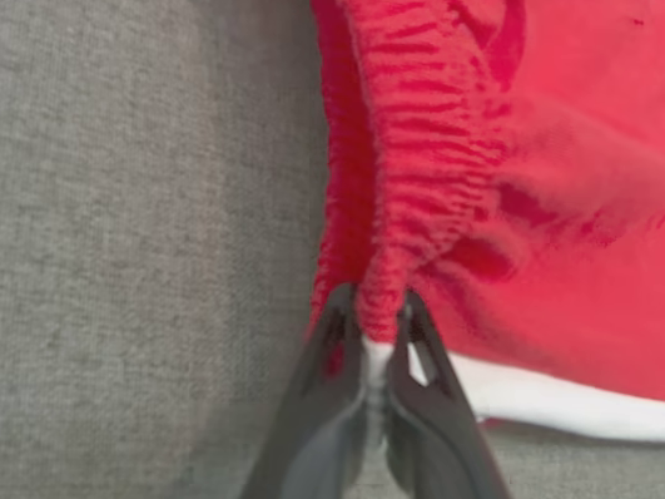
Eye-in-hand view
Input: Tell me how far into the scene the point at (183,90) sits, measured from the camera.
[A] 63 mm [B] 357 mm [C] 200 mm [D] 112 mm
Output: [D]
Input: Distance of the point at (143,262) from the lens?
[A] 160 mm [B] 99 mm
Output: [B]
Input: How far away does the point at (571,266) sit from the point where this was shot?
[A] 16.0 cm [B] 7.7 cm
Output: [A]
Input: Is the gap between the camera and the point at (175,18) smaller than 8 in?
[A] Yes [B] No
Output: [A]
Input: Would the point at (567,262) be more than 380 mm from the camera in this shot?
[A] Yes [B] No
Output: [B]
